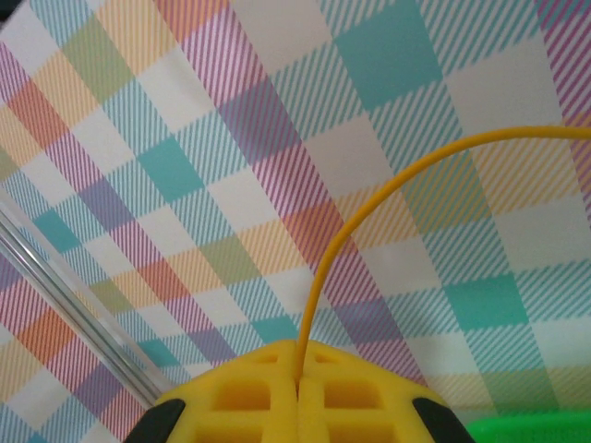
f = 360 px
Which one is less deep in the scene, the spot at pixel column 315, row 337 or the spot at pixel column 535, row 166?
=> I'd say the spot at pixel column 535, row 166.
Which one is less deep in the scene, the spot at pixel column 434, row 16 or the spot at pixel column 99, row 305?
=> I'd say the spot at pixel column 434, row 16.
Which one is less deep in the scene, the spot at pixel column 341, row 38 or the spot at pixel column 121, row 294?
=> I'd say the spot at pixel column 341, row 38.
